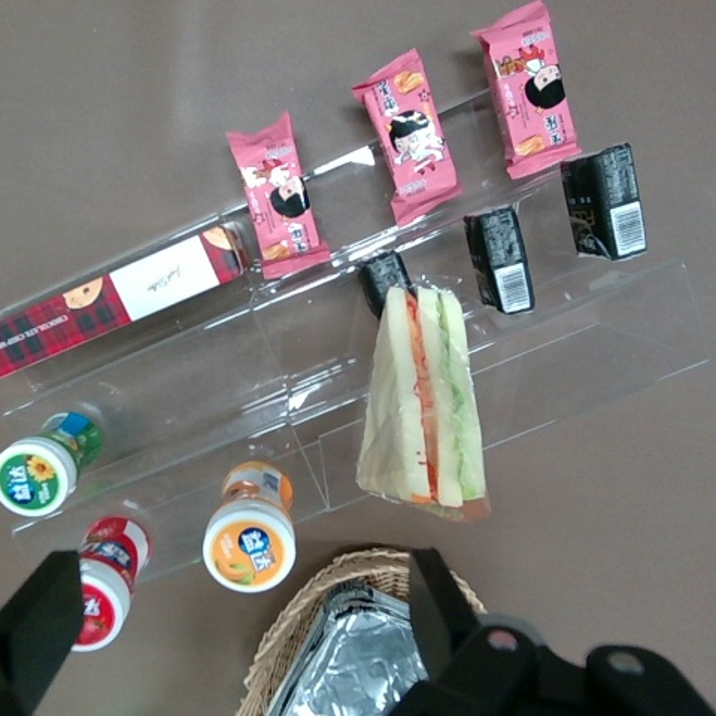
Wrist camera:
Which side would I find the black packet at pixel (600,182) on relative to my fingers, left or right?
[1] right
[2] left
1
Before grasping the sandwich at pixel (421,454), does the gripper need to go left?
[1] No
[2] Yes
1
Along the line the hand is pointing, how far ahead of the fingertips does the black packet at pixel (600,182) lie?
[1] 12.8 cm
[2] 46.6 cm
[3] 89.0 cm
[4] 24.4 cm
4
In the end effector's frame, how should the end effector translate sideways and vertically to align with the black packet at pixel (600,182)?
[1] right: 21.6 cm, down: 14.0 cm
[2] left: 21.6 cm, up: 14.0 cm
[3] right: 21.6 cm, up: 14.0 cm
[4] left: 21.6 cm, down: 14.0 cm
3
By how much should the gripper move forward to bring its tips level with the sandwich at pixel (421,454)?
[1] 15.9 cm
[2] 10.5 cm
1
